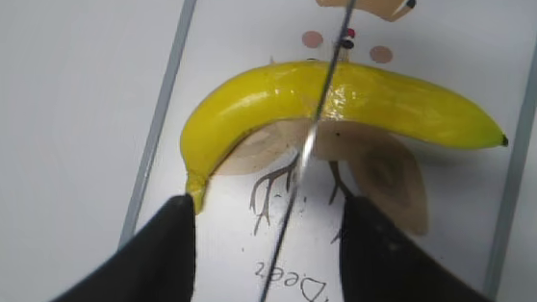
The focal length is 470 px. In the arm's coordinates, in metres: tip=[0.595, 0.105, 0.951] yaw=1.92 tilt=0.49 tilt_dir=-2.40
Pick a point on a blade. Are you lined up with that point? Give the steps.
Blade: at (306, 151)
Spot straight below the gripper: (317, 184)
Offset right in the picture ≈ -0.007 m
Offset up in the picture ≈ 0.019 m
Picture right, in the arm's axes = (cos(yaw), sin(yaw)) = (cos(1.92), sin(1.92)) = (-0.342, 0.940)
Picture up, in the arm's axes = (-sin(yaw), cos(yaw)) = (-0.940, -0.342)
Move = offset right × picture right + offset up × picture up = -0.007 × (-0.342, 0.940) + 0.019 × (-0.940, -0.342) = (-0.015, -0.013) m
New position = tip + move = (0.595, 0.105) + (-0.015, -0.013) = (0.580, 0.092) m
Distance to move = √((-0.015)² + (-0.013)²) = 0.01985 m
Lined up (within 0.02 m)? 0.01985 < 0.02, so yes
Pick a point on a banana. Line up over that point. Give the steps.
Banana: at (408, 106)
Spot straight below the gripper: (317, 184)
Offset right in the picture ≈ 0.049 m
Offset up in the picture ≈ 0.045 m
Picture right, in the arm's axes = (cos(yaw), sin(yaw)) = (cos(1.92), sin(1.92)) = (-0.342, 0.940)
Picture up, in the arm's axes = (-sin(yaw), cos(yaw)) = (-0.940, -0.342)
Move = offset right × picture right + offset up × picture up = 0.049 × (-0.342, 0.940) + 0.045 × (-0.940, -0.342) = (-0.059, 0.031) m
New position = tip + move = (0.595, 0.105) + (-0.059, 0.031) = (0.536, 0.136) m
Distance to move = √((-0.059)² + 0.031²) = 0.067 m
Lined up before moving (within 0.02 m)? 0.067 ≥ 0.02, so no
